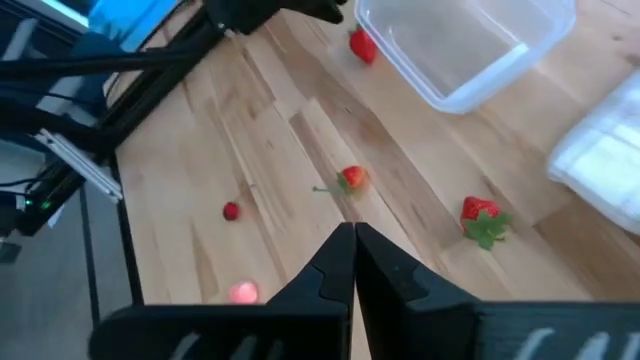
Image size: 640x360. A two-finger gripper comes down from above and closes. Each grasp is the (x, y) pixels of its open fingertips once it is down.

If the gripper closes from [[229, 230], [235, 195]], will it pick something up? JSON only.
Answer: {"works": true}

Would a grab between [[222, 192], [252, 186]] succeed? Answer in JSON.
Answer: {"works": false, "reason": "misses"}

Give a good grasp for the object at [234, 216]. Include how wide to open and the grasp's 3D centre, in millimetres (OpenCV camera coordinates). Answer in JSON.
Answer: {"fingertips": [[218, 212], [252, 212]], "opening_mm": 58, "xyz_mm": [-117, 39, 406]}

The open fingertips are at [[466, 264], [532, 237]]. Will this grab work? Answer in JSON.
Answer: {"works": false, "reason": "slips"}

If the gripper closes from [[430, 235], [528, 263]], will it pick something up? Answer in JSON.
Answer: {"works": false, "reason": "slips"}

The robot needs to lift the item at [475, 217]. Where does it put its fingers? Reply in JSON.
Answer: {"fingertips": [[453, 234], [517, 210]]}

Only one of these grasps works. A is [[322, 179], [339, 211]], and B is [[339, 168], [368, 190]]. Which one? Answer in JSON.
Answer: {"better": "B", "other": "misses"}

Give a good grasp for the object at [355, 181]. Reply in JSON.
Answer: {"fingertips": [[346, 164], [363, 197]]}

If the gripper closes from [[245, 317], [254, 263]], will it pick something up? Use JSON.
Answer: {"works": true}

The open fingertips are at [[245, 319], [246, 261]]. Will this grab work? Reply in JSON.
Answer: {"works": true}

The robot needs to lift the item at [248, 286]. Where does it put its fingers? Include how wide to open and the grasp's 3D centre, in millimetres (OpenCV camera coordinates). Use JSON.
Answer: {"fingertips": [[247, 307], [251, 271]], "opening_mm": 39, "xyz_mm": [-88, 122, 364]}

